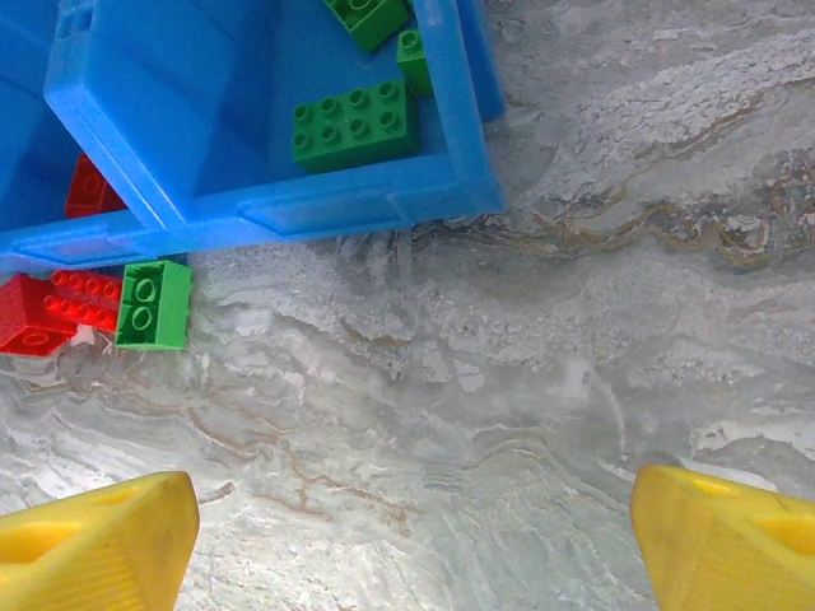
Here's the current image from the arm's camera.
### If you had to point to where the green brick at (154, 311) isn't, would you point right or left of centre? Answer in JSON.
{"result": "right"}

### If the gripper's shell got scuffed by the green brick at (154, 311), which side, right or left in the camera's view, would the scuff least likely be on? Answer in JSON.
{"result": "right"}

